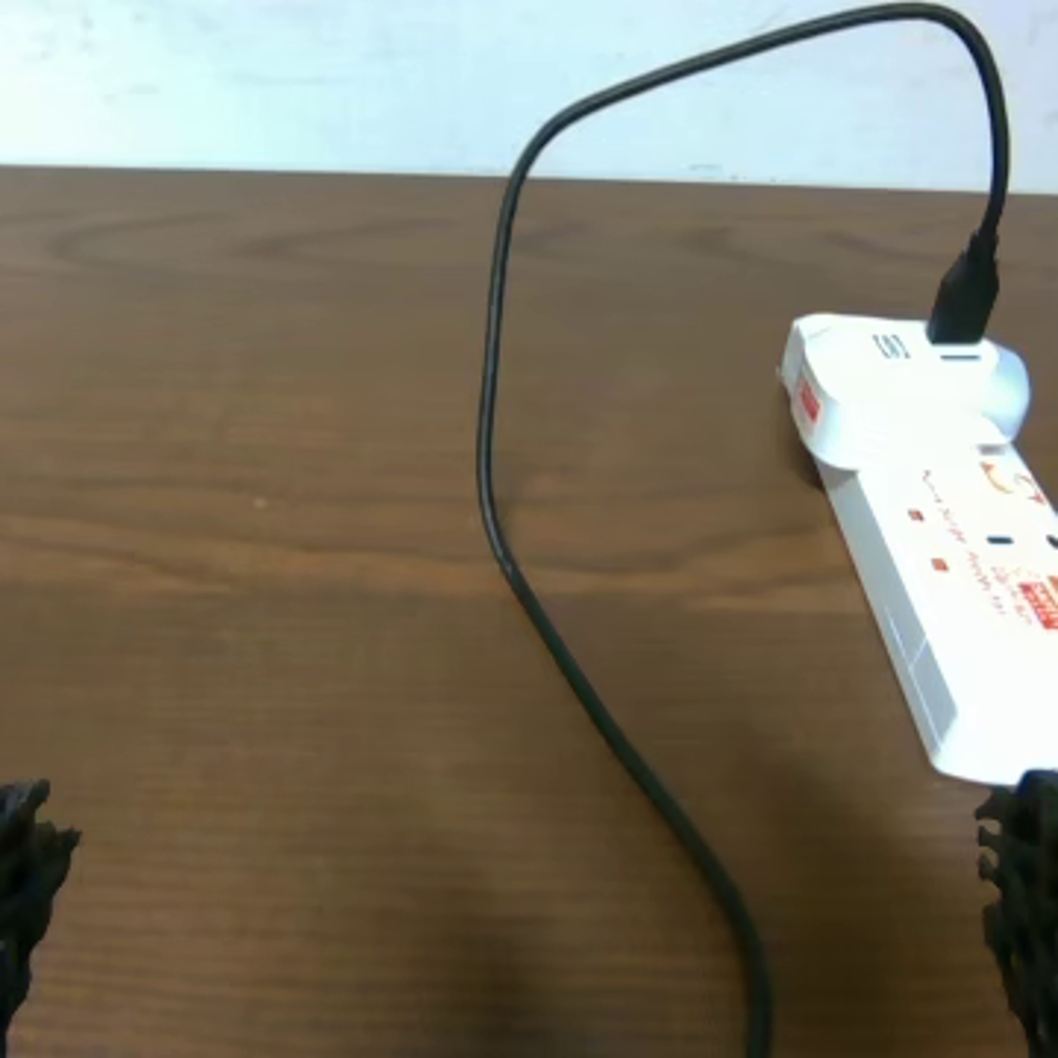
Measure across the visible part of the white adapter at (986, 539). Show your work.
Physical size: about 5.7 cm
Edge pixels: (867, 595), (1054, 508)
Size in pixels = sqrt((1054 - 867)^2 + (595 - 508)^2) = 206 px
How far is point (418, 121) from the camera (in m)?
0.549
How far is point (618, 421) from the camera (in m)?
0.370
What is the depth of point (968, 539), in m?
0.271
